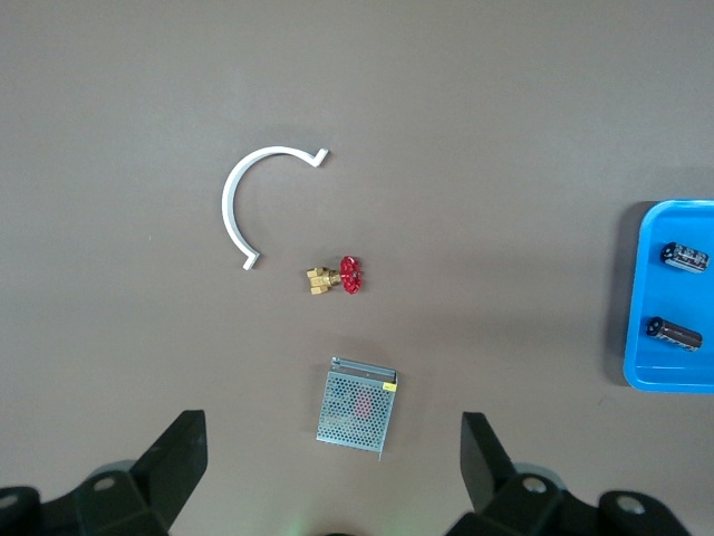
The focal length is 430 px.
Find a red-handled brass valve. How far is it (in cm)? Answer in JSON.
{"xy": [324, 278], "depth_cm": 60.1}
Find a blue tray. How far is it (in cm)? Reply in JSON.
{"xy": [675, 295], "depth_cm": 59.8}
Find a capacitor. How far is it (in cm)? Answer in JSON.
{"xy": [661, 328], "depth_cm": 58.0}
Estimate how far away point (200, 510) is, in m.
0.704
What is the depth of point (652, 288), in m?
0.598
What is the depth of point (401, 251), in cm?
61.2
